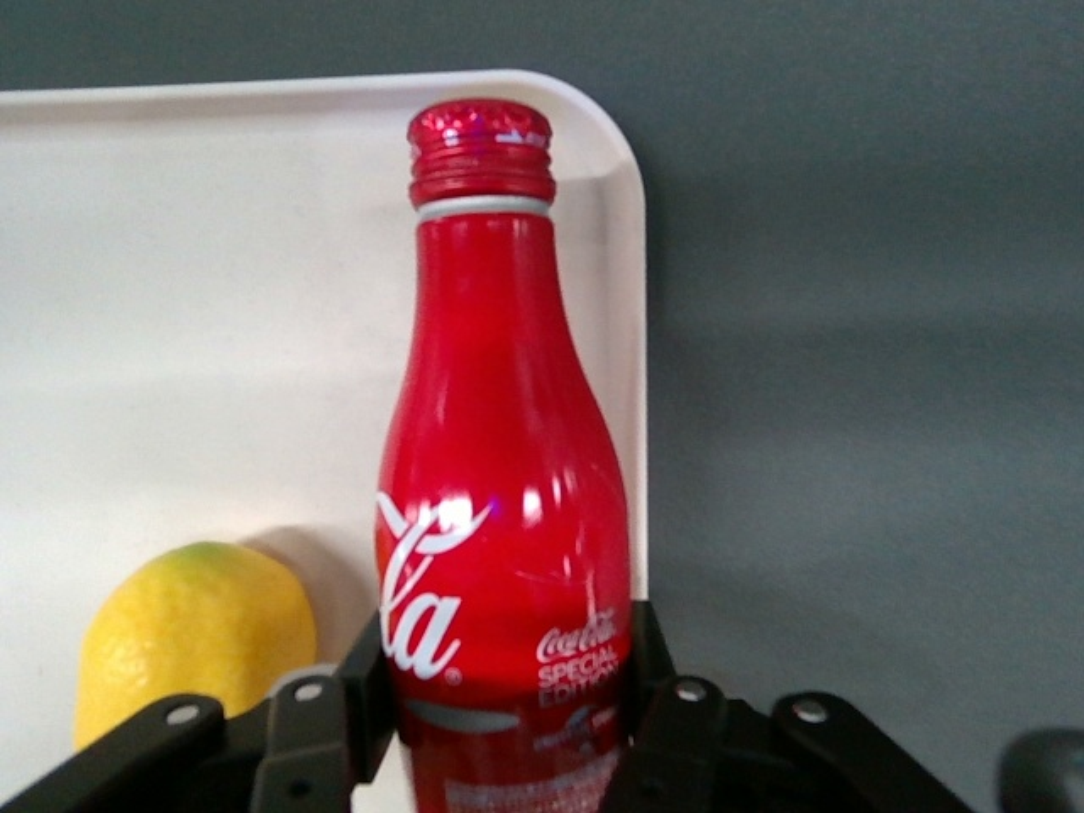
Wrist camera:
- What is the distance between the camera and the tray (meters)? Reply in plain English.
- As far as I can tell, the tray is 0.183 m from the camera.
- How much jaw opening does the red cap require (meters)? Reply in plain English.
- To grasp the red cap, the gripper must open about 0.017 m.
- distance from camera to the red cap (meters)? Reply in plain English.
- The estimated depth of the red cap from the camera is 0.113 m.
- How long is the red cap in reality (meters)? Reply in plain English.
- The longest side of the red cap is approximately 0.025 m.
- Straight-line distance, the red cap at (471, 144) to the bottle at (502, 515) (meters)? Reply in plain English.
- Going straight from the red cap at (471, 144) to the bottle at (502, 515) covers 0.064 m.
